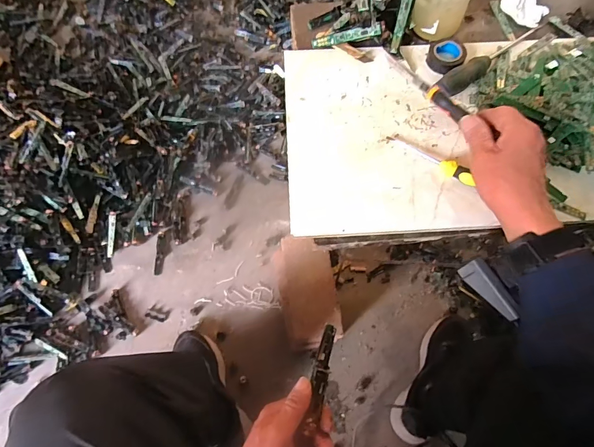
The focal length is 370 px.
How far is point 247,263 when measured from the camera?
2.826ft

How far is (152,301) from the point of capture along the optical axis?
83.0cm

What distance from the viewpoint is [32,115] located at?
0.817m

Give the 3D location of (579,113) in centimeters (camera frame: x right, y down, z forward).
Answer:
(33.6, -13.0, 42.6)

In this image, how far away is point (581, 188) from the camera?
426 millimetres

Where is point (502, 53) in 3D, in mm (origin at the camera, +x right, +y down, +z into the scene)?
(288, -237, 505)

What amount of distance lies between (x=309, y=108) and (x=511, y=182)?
26.2 centimetres

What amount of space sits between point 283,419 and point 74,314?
66.2 centimetres

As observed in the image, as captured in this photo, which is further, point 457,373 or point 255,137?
point 255,137

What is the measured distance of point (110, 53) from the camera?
1078 mm

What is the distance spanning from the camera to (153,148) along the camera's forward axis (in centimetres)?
92.1

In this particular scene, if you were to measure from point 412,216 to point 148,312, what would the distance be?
2.082 feet

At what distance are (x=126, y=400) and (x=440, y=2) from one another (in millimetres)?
593

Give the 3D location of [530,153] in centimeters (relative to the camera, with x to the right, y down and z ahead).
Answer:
(21.6, -6.5, 33.2)

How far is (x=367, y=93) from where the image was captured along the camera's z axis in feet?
1.628

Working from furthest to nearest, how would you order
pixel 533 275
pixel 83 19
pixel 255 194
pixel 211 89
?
pixel 83 19 → pixel 211 89 → pixel 255 194 → pixel 533 275

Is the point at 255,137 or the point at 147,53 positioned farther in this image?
the point at 147,53

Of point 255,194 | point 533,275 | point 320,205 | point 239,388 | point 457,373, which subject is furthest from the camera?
point 255,194

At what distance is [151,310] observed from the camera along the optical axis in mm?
819

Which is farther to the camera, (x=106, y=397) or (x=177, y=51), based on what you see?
(x=177, y=51)

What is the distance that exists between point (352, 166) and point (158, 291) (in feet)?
1.920

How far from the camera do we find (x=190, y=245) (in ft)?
2.894

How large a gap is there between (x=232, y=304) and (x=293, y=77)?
51.8 centimetres
